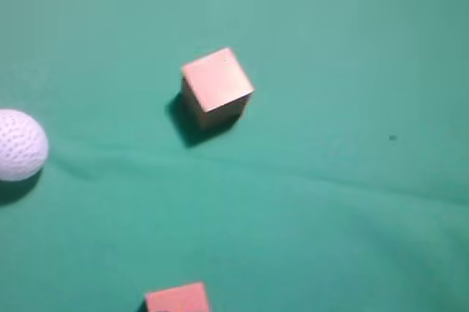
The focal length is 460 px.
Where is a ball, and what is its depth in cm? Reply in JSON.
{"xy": [9, 144], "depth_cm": 25.2}
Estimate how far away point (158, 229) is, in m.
0.282
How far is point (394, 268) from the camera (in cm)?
28.5
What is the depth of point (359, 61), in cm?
31.5
